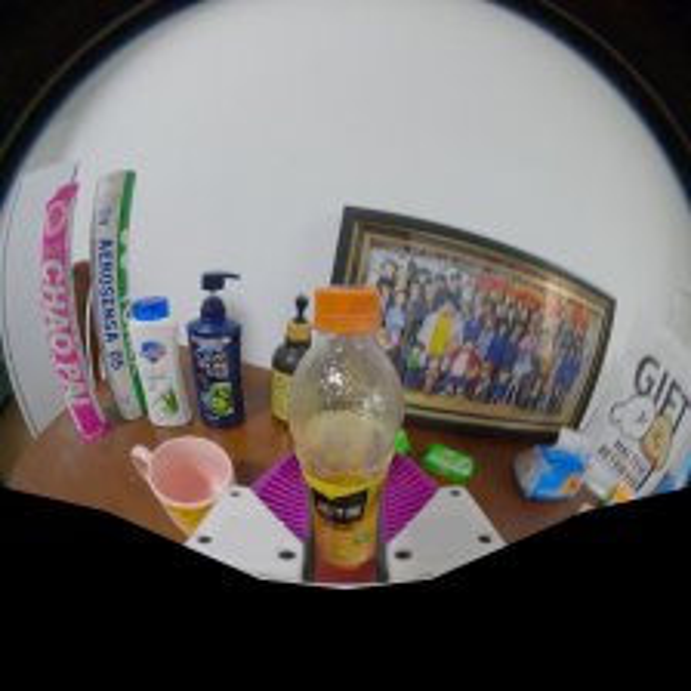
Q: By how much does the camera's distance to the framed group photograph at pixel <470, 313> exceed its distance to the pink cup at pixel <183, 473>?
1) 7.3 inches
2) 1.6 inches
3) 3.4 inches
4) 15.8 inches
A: 1
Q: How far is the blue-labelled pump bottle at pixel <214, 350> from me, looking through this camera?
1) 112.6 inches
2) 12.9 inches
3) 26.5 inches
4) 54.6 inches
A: 2
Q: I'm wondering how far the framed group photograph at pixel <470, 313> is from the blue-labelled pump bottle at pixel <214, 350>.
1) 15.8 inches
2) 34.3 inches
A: 1
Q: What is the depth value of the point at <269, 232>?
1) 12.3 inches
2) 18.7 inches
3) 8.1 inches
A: 2
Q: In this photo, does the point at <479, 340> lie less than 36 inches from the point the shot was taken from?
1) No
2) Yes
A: 2
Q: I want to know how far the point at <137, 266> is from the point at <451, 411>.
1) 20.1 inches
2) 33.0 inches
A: 2
